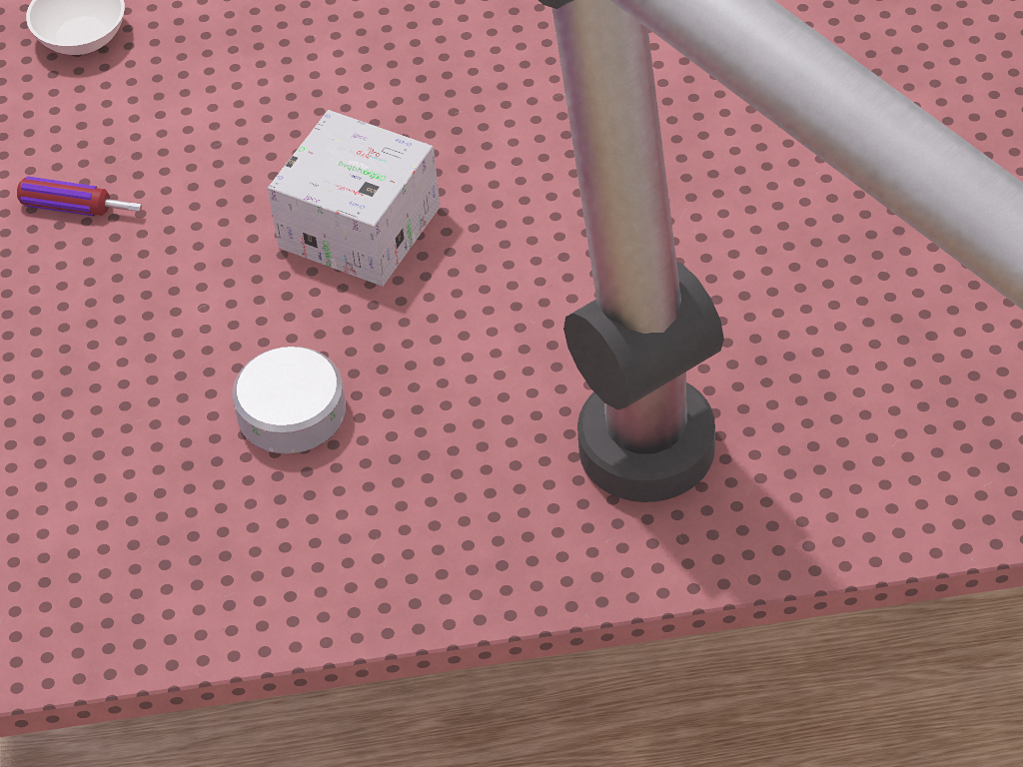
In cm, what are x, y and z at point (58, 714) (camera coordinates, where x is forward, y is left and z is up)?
(195.4, 32.7, -23.9)

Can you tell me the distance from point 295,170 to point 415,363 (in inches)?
7.36

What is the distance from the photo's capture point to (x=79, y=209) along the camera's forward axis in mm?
2236

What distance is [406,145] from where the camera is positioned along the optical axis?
2178 mm

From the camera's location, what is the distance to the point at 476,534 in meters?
2.022

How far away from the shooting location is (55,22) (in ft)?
7.842

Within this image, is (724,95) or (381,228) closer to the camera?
(381,228)

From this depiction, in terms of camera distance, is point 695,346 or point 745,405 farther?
point 745,405

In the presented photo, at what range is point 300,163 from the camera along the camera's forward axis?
7.127 ft

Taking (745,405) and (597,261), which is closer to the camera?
(597,261)

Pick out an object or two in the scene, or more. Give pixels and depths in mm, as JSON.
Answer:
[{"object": "bowl", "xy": [75, 23], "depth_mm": 2392}, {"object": "box", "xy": [355, 197], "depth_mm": 2145}]

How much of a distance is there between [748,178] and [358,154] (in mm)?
325

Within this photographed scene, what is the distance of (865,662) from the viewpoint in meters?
2.914

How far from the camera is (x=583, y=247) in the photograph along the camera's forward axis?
219.7 centimetres

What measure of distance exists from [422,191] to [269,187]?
0.125m

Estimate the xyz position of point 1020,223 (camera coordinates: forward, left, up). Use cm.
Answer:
(156.8, -29.5, 9.3)

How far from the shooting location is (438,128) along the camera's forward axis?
7.517ft

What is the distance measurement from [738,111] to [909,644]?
0.855m
